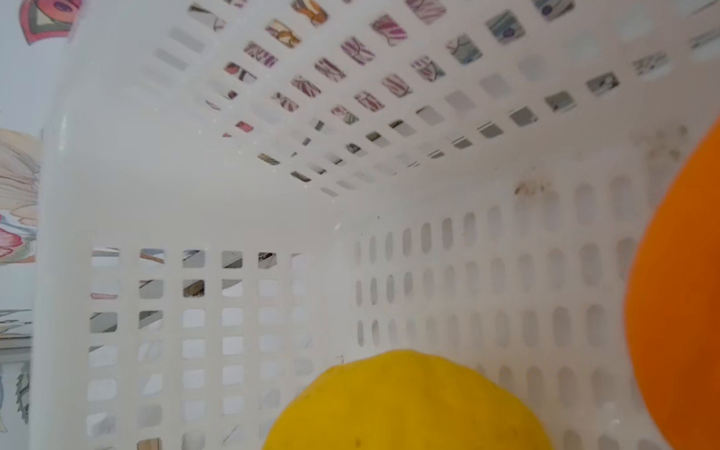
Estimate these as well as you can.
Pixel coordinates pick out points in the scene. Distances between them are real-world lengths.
Give me the direct distance from the spot at (351, 95) to the spot at (222, 200).
Answer: Roughly 0.066 metres
distance from camera to the spot at (570, 258)?
Answer: Roughly 0.115 metres
For this image, determine the depth of the spot at (490, 366).
Answer: Roughly 0.129 metres
How far are the spot at (56, 177) and the spot at (462, 227) from each other?
Answer: Roughly 0.126 metres
So how far away from us is the spot at (222, 200) in this picture?
Answer: Roughly 0.165 metres
Measure the spot at (490, 366) to the spot at (570, 258), straight line.
Answer: Roughly 0.039 metres
